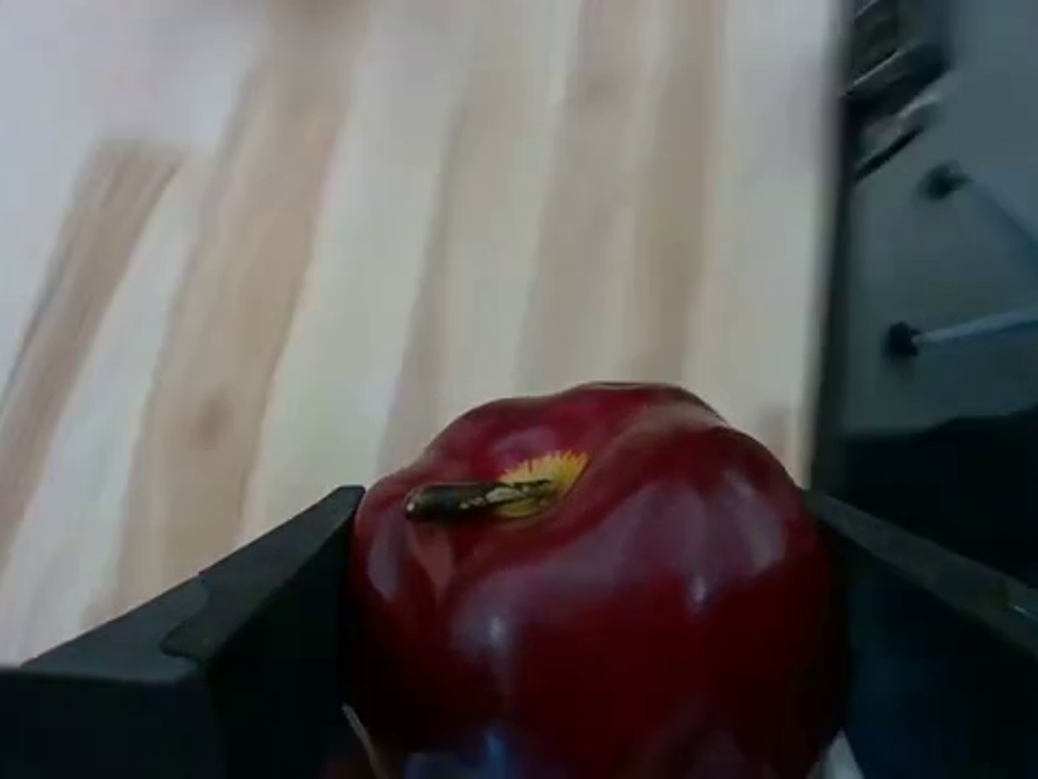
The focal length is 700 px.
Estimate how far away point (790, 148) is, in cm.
35.3
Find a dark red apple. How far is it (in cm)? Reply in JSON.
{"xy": [597, 596], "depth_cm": 7.3}
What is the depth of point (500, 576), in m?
0.075
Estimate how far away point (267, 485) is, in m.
0.263
